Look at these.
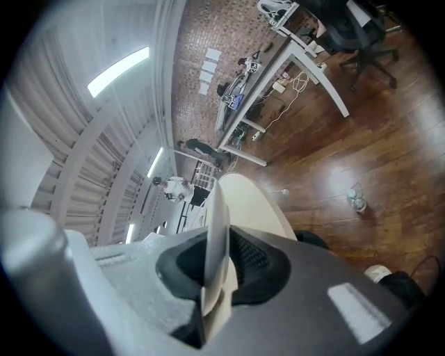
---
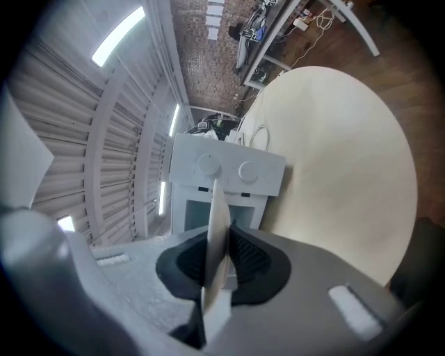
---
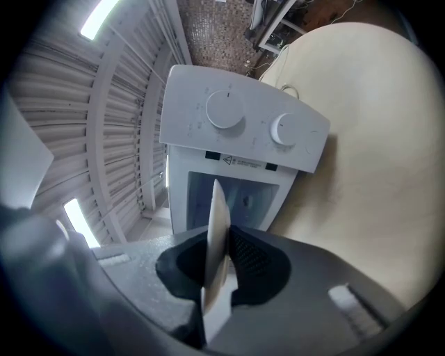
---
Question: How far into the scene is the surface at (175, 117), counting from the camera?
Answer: About 0.1 m.

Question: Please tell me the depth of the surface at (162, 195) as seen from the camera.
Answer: About 3.9 m.

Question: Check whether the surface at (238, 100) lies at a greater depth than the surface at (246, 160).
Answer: No.

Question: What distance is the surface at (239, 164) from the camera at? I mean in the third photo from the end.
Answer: About 2.3 m.

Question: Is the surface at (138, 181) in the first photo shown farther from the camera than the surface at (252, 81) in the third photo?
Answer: Yes.

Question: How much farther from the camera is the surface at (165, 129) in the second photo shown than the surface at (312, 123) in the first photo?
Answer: 2.9 m.

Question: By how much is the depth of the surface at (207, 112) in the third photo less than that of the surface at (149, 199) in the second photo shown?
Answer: 3.2 m.

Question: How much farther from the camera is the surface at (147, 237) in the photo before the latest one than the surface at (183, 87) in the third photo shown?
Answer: 2.6 m.

